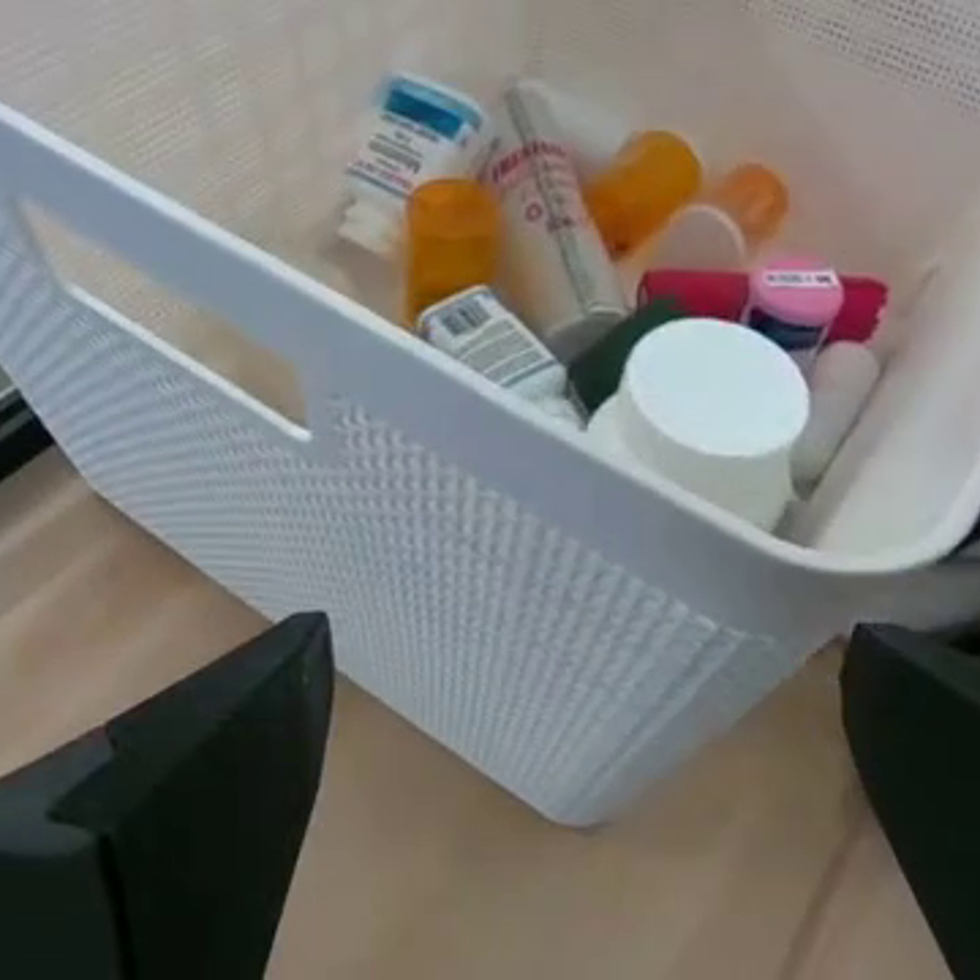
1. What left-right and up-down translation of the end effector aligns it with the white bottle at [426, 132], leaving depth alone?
1.9in left, then 3.0in up.
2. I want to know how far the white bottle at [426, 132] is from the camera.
About 15.9in.
